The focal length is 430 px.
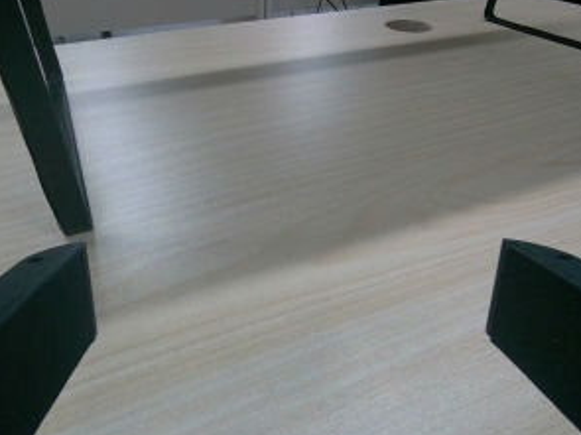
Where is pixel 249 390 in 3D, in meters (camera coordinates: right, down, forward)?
(-0.018, 0.075, 0.183)

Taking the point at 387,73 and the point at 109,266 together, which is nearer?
the point at 109,266

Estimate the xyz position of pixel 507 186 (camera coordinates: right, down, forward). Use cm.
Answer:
(16.3, -2.4, 33.7)

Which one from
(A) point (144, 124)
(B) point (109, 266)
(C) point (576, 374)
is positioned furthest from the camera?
(A) point (144, 124)

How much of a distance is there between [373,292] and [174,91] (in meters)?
0.316

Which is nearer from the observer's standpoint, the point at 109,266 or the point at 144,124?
the point at 109,266

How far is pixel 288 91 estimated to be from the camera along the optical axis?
45.5cm

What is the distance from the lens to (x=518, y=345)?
0.309 feet

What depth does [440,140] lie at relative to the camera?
1.277 feet

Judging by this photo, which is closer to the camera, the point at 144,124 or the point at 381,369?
the point at 381,369

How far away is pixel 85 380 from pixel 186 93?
33.0 centimetres

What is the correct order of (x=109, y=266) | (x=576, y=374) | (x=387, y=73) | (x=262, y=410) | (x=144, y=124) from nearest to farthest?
(x=576, y=374) → (x=262, y=410) → (x=109, y=266) → (x=144, y=124) → (x=387, y=73)

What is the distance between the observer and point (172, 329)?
20.5 centimetres

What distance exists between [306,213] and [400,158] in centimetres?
11.8

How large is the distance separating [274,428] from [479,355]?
0.104 metres

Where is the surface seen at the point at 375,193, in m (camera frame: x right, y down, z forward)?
(0.060, -0.017, 0.311)

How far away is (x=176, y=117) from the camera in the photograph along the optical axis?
0.392m

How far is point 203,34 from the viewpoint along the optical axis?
0.597m

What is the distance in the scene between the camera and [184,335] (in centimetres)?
20.3

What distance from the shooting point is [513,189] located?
333mm

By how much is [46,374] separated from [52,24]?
1.597 metres

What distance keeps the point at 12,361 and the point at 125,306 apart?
16.0cm

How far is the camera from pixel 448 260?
260 mm
